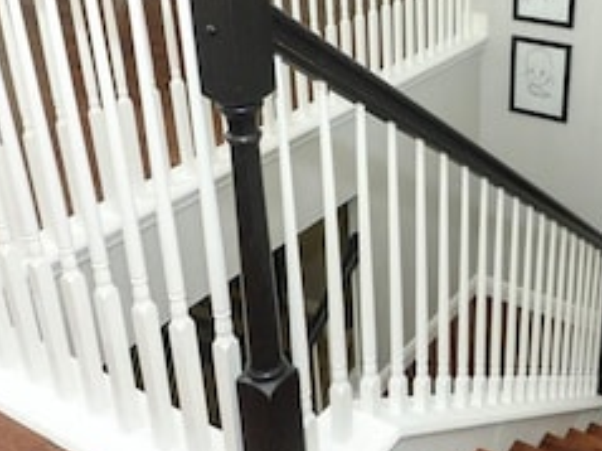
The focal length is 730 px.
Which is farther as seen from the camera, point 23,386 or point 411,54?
point 411,54

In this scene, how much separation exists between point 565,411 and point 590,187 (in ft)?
4.46

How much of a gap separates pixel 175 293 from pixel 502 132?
300 cm

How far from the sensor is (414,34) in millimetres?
3376

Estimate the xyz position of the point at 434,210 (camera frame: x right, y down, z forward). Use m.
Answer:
(0.71, -0.08, 3.78)

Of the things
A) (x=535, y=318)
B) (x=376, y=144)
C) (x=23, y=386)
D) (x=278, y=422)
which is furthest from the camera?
(x=376, y=144)

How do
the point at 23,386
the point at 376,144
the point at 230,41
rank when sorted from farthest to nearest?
the point at 376,144 > the point at 23,386 > the point at 230,41

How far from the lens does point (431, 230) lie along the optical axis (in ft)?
12.6

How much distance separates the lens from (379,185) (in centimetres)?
355

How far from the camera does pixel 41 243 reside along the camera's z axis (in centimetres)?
158

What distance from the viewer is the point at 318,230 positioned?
4255 millimetres

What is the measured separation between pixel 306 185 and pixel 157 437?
1.66 m

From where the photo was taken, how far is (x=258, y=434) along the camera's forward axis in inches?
52.0

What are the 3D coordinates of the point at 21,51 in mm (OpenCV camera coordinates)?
(-440, -293, 1300)

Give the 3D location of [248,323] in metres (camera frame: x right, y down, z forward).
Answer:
(-0.07, 0.15, 1.21)

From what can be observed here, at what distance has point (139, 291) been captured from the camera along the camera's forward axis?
4.54 ft

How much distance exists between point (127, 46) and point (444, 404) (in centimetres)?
236

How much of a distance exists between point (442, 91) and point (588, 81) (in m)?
0.76

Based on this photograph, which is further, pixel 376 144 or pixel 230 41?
pixel 376 144

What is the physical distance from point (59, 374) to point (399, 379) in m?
0.69

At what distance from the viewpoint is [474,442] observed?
2132 mm

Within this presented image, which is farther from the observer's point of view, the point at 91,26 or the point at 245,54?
the point at 91,26

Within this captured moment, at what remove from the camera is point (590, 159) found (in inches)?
143
